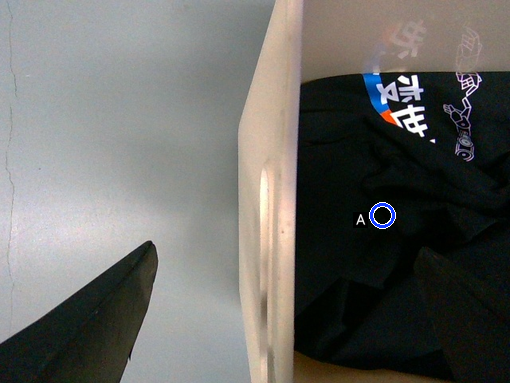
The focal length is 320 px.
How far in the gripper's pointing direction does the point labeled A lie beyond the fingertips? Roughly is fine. Close to 16 centimeters.
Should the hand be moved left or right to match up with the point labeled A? Right, judging by the image.
